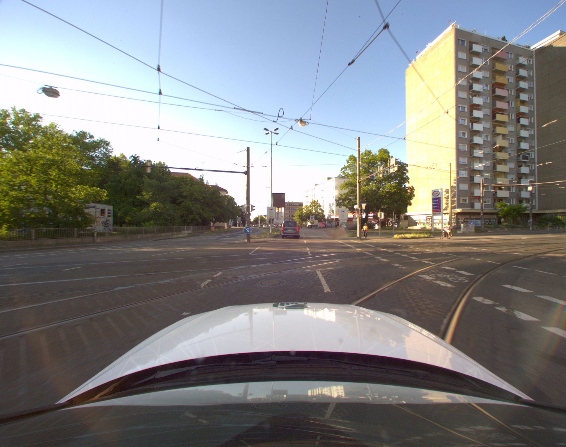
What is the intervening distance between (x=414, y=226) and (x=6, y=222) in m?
65.8

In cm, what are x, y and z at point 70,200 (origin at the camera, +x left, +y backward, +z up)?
(1883, -1841, 184)

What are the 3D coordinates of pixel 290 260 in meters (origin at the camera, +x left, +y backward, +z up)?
(-0.16, -9.30, -1.65)

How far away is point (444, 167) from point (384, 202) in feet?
77.3

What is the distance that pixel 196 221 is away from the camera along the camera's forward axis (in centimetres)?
4448

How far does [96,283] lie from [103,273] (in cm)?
138

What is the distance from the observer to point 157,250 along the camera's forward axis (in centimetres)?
1322

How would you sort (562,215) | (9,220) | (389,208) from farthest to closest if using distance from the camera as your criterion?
(562,215) > (389,208) > (9,220)

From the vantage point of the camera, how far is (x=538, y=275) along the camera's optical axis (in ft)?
20.5

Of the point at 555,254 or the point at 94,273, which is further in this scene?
the point at 555,254

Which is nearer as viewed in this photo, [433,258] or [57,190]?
[433,258]

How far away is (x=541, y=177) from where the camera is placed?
1951 inches

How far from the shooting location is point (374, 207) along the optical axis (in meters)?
36.0

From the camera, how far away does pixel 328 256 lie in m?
10.2

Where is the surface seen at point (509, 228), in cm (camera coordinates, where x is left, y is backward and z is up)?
(-4138, -3931, -121)

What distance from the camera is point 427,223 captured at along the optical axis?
5052 cm

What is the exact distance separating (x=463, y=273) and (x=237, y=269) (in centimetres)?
720

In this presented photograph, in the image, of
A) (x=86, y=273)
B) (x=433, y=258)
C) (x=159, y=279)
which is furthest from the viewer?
(x=433, y=258)

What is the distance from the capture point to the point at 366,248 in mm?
13998

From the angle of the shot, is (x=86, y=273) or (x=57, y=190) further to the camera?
(x=57, y=190)

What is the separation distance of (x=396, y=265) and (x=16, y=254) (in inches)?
791

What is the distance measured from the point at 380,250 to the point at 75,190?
2756 cm

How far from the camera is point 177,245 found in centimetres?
1724
